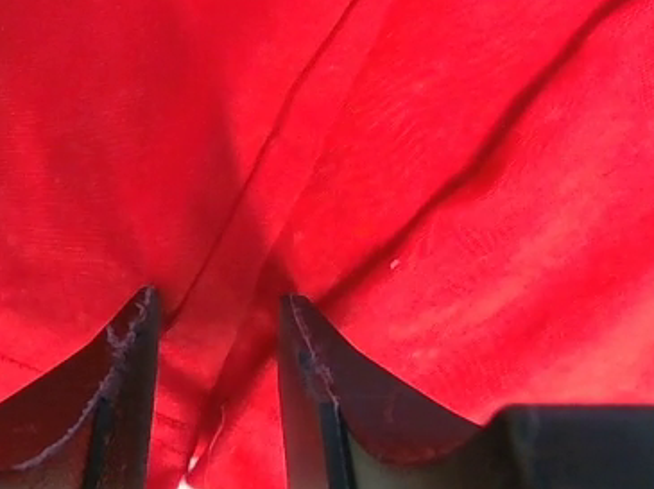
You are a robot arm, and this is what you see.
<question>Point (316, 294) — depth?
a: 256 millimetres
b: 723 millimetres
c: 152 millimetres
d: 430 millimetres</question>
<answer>c</answer>
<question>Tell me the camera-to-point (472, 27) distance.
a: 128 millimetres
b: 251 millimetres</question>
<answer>a</answer>
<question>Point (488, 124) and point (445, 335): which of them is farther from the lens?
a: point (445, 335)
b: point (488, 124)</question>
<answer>a</answer>
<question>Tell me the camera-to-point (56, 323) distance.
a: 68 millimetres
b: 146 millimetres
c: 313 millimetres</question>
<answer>b</answer>
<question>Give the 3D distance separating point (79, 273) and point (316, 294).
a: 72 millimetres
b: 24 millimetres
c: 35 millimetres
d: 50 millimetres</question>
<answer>d</answer>
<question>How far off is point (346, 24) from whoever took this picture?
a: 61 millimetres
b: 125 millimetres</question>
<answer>b</answer>
